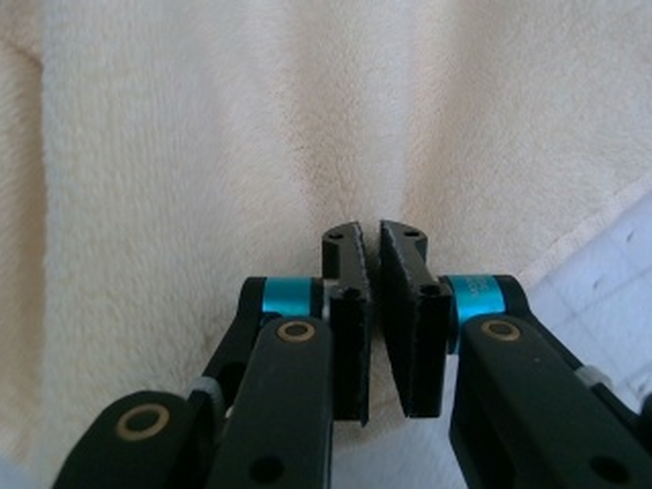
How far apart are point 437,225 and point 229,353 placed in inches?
2.55

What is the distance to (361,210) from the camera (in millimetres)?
116

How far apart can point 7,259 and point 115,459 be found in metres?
0.077

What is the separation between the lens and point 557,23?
0.500ft

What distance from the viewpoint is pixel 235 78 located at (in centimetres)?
13.6

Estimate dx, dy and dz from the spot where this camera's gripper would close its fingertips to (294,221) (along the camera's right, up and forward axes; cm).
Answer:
(-1.6, 1.3, 0.3)

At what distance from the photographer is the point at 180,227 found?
10.6 cm

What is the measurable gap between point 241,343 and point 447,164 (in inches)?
3.42

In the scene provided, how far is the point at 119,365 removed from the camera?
0.094 meters

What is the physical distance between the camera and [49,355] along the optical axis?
9.4cm

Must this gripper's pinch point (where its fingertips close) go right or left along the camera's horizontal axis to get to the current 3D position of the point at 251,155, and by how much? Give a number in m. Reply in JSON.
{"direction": "left", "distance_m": 0.029}

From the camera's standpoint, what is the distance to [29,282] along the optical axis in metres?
0.103

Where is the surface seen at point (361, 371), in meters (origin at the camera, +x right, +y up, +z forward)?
(0.006, -0.023, 0.079)

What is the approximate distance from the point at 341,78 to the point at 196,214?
62 mm

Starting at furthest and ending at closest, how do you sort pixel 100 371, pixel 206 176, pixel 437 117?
pixel 437 117
pixel 206 176
pixel 100 371

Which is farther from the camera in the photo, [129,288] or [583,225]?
[583,225]

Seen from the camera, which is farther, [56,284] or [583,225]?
[583,225]

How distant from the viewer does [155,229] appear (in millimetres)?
104

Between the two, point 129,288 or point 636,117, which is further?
point 636,117

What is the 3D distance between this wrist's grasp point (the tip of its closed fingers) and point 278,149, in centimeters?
4.2

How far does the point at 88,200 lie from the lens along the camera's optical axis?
10.2cm

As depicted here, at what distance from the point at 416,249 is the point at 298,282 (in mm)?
27

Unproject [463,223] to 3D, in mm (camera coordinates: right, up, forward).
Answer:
(37, 6, 121)

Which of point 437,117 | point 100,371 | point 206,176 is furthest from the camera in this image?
point 437,117

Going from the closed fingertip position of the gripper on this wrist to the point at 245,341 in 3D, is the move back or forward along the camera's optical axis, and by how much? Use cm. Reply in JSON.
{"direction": "back", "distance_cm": 3.7}

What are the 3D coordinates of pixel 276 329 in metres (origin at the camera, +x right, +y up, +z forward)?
(-0.008, -0.013, 0.070)
